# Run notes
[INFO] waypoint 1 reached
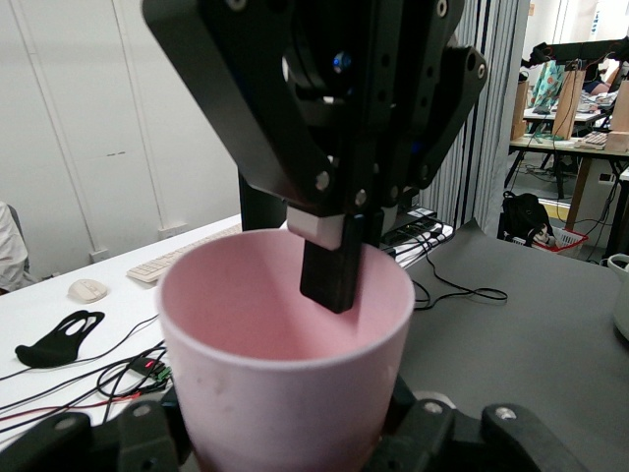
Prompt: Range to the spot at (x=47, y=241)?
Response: about 1.93 m

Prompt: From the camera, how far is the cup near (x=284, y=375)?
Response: about 0.08 m

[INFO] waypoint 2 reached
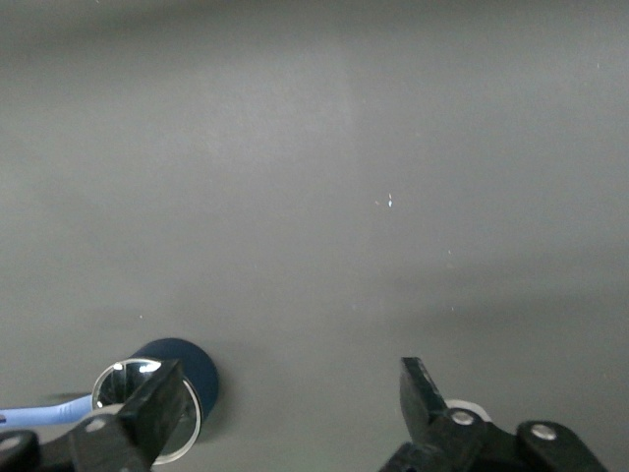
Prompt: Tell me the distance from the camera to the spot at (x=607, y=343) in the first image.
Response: about 0.69 m

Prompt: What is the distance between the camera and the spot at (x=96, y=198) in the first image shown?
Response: about 2.05 m

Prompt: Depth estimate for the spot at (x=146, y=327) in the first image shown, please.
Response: about 0.82 m

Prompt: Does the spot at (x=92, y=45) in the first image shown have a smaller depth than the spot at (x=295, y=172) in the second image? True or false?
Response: false

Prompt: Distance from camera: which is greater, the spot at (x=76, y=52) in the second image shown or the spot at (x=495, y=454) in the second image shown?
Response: the spot at (x=76, y=52) in the second image shown

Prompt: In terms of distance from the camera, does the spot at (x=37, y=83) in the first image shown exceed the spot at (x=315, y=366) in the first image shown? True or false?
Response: true

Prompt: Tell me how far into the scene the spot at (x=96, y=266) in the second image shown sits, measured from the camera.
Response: about 0.63 m

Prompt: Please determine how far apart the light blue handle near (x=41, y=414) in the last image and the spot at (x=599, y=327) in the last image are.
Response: about 0.84 m

